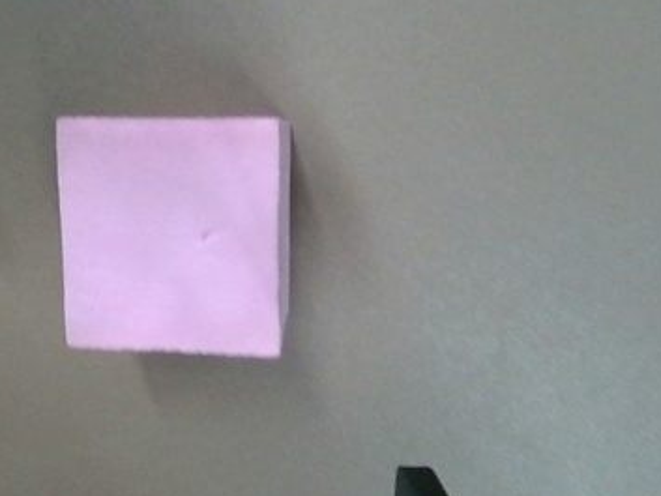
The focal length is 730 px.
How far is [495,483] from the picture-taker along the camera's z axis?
0.263 metres

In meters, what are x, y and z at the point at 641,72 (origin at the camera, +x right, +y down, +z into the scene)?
(0.097, -0.056, 0.241)

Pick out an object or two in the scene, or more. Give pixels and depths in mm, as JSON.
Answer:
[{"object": "loose pink block", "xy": [171, 238], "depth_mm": 186}]

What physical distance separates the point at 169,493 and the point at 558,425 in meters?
0.139

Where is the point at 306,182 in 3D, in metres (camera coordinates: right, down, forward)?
(-0.009, -0.022, 0.245)

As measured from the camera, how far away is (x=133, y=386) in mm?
255

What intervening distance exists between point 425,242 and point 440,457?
7.6 centimetres

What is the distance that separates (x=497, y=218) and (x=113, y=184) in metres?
0.128

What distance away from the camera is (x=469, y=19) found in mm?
237

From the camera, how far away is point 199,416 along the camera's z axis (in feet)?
0.846

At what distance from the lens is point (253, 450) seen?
0.260m

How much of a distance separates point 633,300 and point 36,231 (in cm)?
20.3

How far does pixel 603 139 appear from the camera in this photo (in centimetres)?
24.4

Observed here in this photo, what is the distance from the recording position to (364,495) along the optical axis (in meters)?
0.263

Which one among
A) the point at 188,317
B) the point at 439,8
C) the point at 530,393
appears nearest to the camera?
the point at 188,317

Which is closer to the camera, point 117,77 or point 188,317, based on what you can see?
point 188,317

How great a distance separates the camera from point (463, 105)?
0.793 ft

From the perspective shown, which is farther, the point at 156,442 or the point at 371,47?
the point at 156,442
